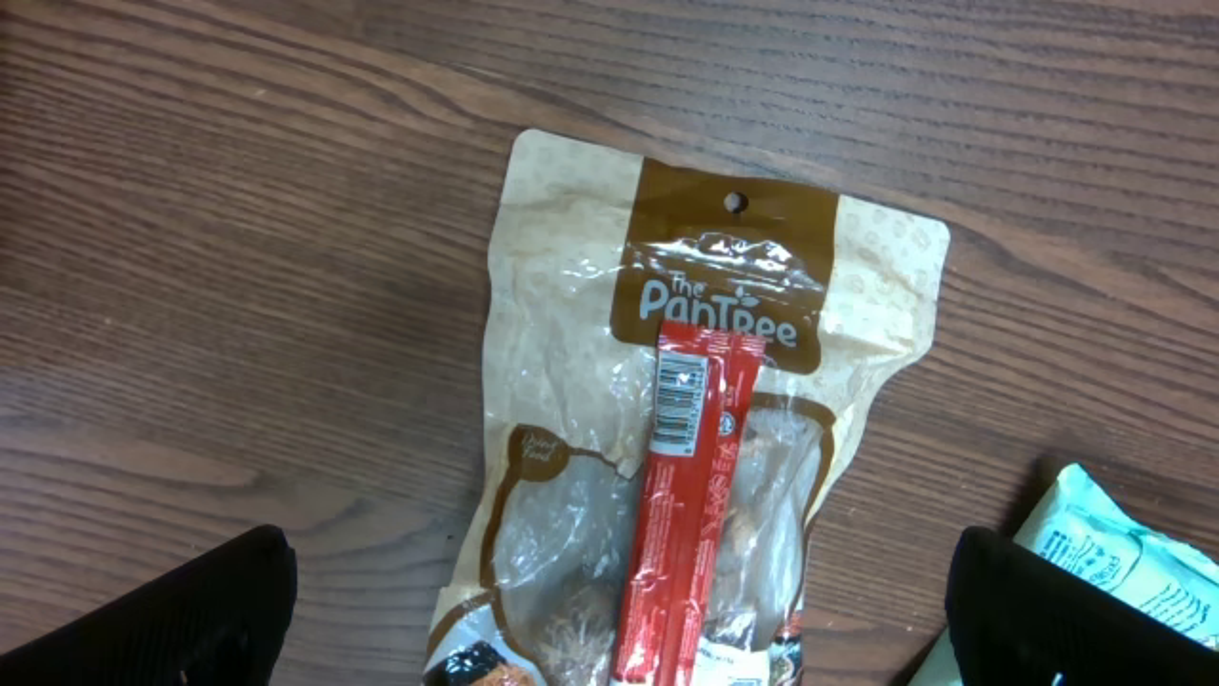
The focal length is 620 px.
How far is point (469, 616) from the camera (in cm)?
22.3
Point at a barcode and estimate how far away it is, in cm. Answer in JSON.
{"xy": [682, 368], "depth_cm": 19.6}
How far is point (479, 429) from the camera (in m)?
0.234
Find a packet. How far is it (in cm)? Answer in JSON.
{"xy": [637, 241], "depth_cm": 20.3}
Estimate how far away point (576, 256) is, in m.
0.202
